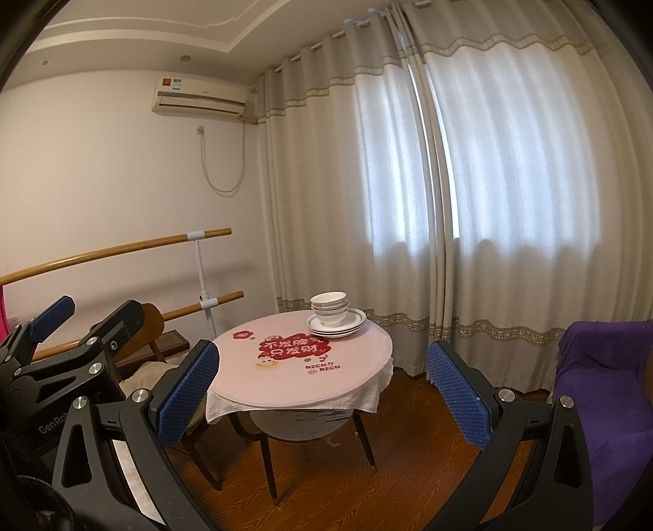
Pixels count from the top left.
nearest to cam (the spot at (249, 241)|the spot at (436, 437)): spot at (436, 437)
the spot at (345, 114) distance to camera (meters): 1.5
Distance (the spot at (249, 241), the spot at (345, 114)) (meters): 1.4
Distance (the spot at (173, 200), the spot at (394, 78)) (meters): 1.8
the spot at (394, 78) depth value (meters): 1.2
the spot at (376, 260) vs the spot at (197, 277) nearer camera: spot at (376, 260)
